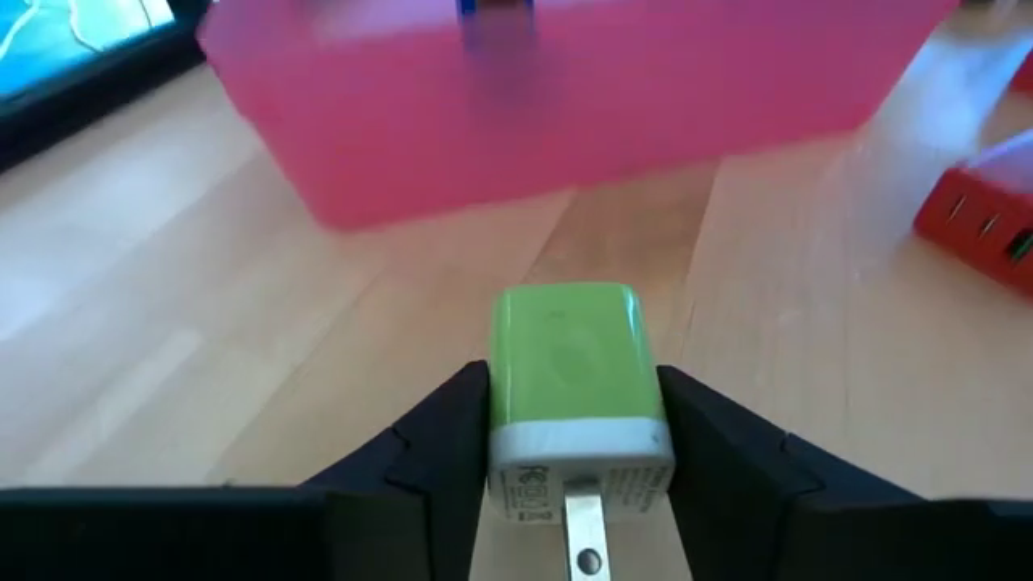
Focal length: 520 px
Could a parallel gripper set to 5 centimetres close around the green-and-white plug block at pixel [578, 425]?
Yep
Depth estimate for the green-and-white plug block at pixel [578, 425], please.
0.087 metres
